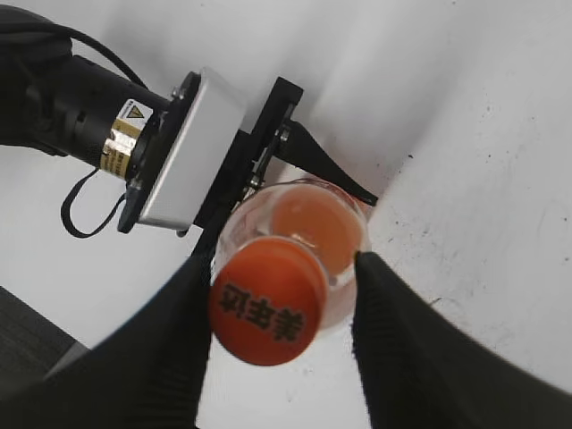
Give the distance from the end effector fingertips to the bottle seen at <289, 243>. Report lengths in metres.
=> 0.013 m
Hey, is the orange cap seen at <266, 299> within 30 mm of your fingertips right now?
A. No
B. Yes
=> B
